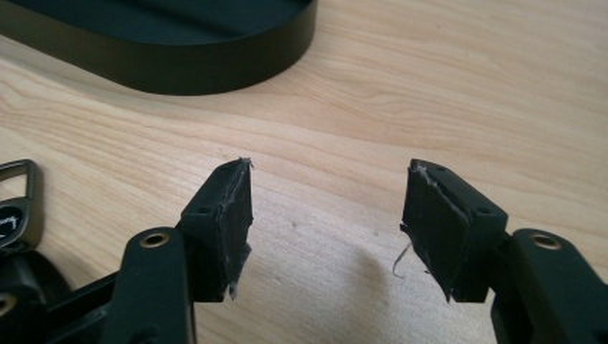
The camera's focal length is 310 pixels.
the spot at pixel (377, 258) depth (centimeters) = 12.3
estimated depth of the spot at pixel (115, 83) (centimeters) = 16.8
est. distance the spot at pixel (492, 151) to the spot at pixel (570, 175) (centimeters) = 3.9
